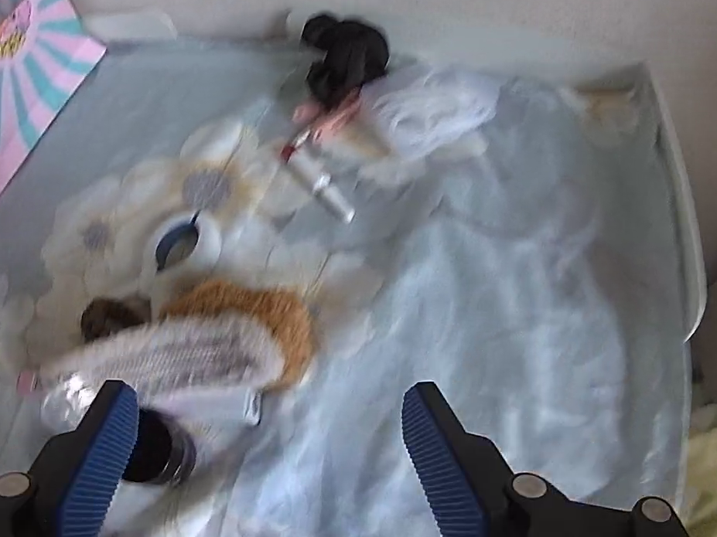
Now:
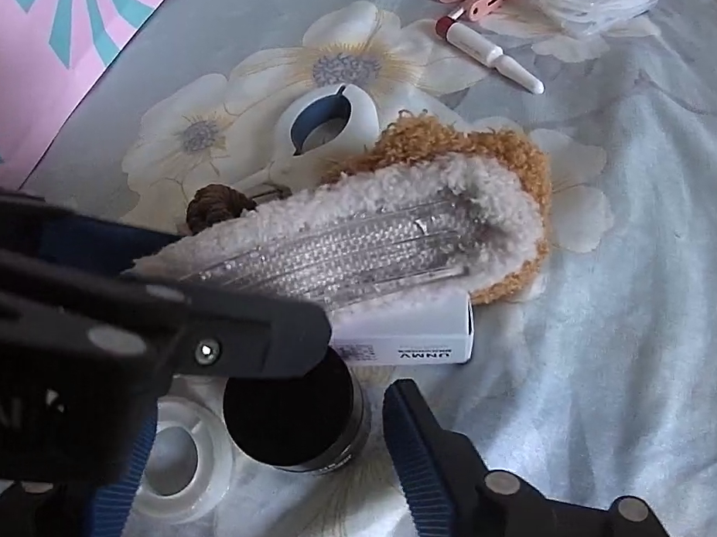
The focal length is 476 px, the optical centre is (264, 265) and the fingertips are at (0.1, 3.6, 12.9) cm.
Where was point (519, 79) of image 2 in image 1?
[334, 209]
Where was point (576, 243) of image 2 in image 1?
[340, 351]
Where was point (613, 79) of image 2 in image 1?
[414, 208]
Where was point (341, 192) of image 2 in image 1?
[166, 328]
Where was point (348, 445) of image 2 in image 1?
[176, 471]
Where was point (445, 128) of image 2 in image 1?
[233, 287]
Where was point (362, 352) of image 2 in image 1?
[188, 415]
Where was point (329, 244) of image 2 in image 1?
[161, 356]
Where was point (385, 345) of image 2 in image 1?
[200, 413]
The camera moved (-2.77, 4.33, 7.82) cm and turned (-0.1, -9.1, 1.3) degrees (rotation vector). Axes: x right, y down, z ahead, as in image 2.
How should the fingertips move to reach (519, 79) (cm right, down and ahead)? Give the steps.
In image 1: (334, 209)
Lens distortion: too large to triangulate
Estimated depth ≈ 16.3 cm
Right of the camera ≈ 10.4 cm
Down from the camera ≈ -7.6 cm
Offset = (right, down, depth) − fingertips = (10.4, -7.6, 16.3) − (0.1, 3.6, 12.9) = (10.3, -11.2, 3.4) cm
Would the fingertips close on that exact spot? no
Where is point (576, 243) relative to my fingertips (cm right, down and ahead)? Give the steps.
In image 1: (340, 351)
Lens distortion: too large to triangulate
Estimated depth ≈ 12.5 cm
Right of the camera ≈ 9.7 cm
Down from the camera ≈ -0.7 cm
Offset = (right, down, depth) − fingertips = (9.7, -0.7, 12.5) − (0.1, 3.6, 12.9) = (9.6, -4.3, -0.4) cm
Would the fingertips close on that exact spot? no
